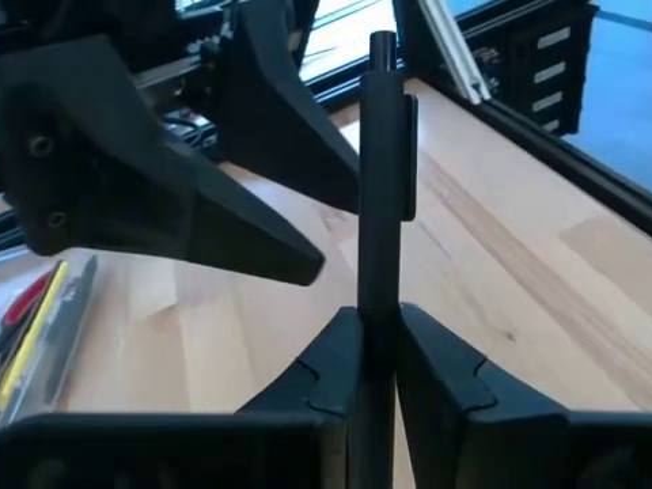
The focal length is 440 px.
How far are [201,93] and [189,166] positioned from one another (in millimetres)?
55

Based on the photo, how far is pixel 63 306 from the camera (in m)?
0.43

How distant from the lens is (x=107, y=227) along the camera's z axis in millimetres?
124

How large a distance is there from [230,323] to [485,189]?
24.5 cm

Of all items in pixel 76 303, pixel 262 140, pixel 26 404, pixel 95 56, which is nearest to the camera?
pixel 95 56

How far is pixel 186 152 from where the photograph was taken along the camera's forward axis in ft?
0.39

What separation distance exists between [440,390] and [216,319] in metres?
0.32

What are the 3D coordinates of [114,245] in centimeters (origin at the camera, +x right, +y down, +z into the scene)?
(-6.1, 0.0, 12.9)

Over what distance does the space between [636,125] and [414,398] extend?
1.70 meters

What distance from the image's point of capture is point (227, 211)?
12.0cm

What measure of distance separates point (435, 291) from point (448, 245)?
0.05m

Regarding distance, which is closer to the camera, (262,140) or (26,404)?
(262,140)

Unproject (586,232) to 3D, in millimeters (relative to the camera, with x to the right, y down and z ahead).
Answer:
(192, -9, 318)

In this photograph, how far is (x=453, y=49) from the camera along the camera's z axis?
48.3 centimetres

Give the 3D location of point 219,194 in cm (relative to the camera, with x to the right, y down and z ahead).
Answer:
(-2.9, -1.3, 12.0)

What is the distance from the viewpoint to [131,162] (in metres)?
0.11

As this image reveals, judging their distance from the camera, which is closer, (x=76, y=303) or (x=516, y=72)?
(x=76, y=303)

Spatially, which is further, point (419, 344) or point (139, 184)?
point (139, 184)

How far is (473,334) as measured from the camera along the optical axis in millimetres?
287

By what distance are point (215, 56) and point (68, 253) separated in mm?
430

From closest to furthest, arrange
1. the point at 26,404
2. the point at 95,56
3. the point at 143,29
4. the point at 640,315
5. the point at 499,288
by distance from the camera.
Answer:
the point at 95,56
the point at 143,29
the point at 640,315
the point at 499,288
the point at 26,404

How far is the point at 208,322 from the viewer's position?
1.199ft

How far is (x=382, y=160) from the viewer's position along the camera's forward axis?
4.00 inches
